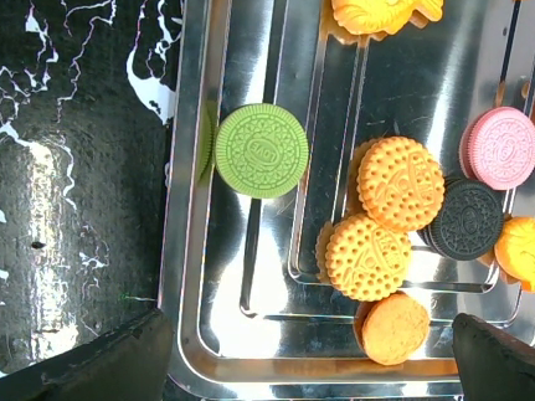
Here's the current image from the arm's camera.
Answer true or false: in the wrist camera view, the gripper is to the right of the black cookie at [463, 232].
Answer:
false
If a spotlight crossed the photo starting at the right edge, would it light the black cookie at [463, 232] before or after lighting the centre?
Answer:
before
